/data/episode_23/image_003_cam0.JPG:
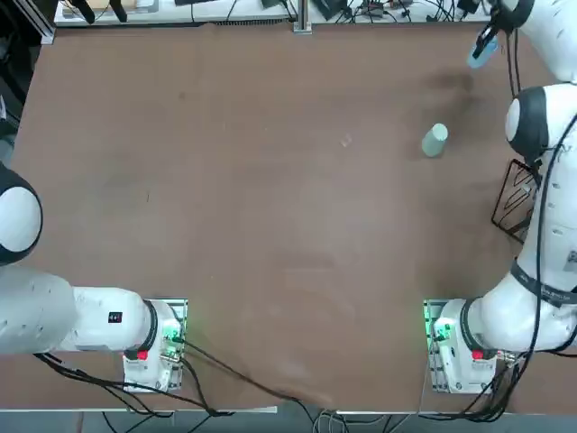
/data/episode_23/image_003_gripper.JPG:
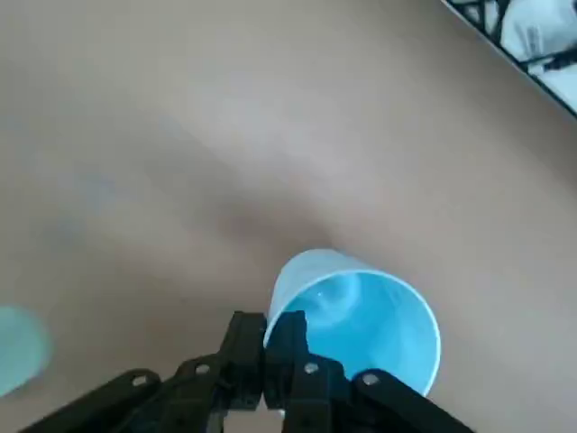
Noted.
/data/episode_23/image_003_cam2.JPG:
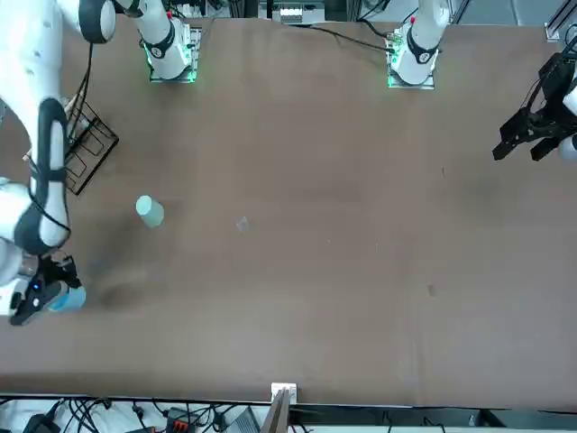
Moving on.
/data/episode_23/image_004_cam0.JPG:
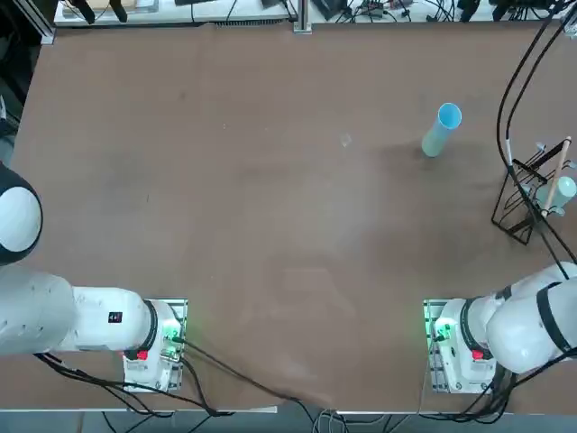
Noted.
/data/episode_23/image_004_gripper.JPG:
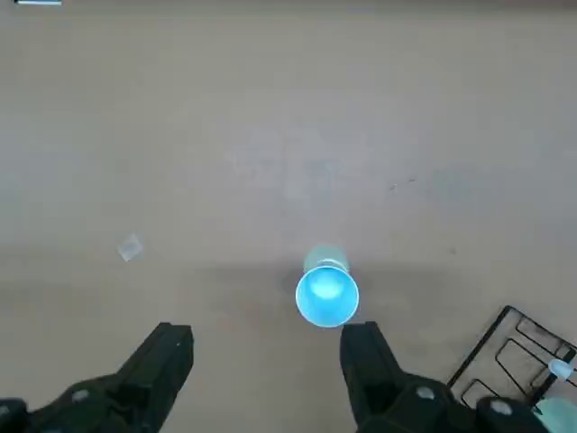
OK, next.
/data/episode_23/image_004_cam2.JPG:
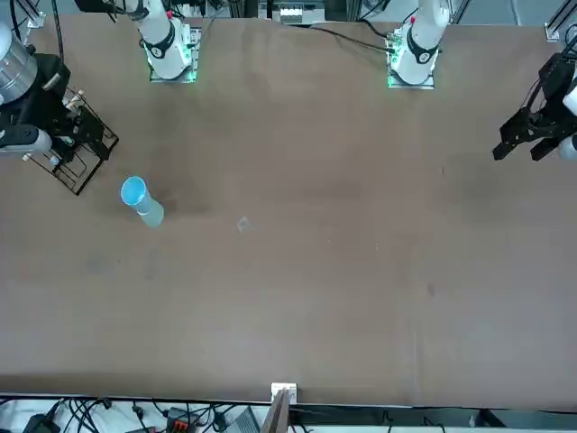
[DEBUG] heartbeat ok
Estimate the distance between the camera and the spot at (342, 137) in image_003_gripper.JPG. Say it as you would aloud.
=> thirty centimetres
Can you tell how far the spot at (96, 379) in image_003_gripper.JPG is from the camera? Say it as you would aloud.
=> thirty-two centimetres
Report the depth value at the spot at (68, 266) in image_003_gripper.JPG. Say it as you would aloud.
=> thirty-one centimetres
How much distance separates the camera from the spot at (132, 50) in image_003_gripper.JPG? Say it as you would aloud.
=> twenty-nine centimetres
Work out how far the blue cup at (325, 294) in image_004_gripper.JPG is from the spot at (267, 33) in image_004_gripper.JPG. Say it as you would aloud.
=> forty-four centimetres
